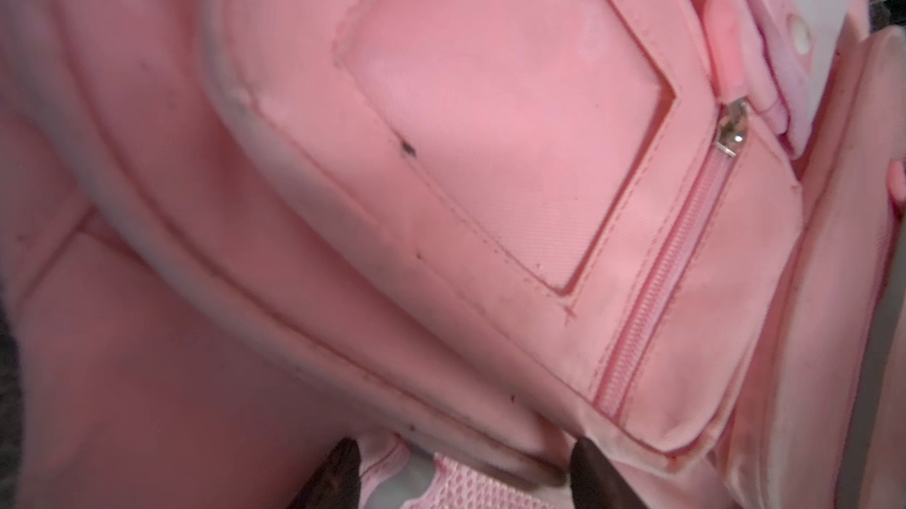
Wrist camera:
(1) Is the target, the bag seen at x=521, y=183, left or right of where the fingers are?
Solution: Right
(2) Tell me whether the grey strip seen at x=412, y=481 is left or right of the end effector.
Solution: Left
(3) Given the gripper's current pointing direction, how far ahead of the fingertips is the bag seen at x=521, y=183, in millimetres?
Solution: 22 millimetres
